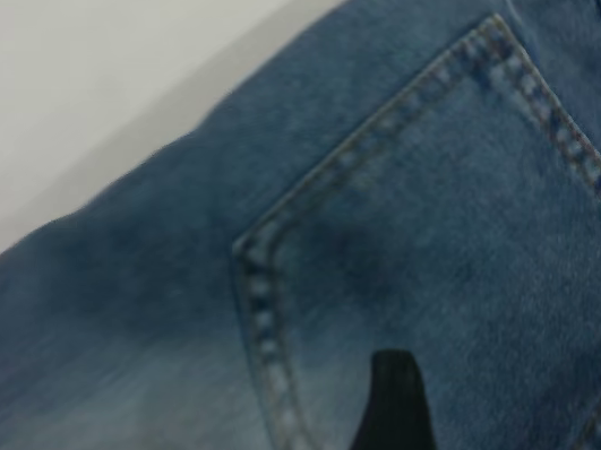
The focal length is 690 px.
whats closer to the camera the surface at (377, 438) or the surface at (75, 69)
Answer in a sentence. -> Of the surface at (377, 438) and the surface at (75, 69), nearest the camera position is the surface at (377, 438).
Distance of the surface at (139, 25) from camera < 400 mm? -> yes
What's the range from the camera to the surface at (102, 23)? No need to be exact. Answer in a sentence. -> Seen from the camera, the surface at (102, 23) lies at a depth of 221 mm.
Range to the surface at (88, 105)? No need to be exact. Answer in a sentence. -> The picture puts the surface at (88, 105) at a depth of 215 mm.
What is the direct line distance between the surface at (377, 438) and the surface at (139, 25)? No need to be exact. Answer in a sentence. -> A string stretched from the surface at (377, 438) to the surface at (139, 25) would measure 170 mm.
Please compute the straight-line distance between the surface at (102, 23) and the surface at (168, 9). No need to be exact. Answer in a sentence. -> From the surface at (102, 23) to the surface at (168, 9) it is 21 mm.
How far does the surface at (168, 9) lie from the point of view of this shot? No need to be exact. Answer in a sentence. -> From the lens, the surface at (168, 9) is about 226 mm away.
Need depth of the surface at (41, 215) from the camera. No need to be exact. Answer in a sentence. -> The distance between the lens and the surface at (41, 215) is 206 mm.
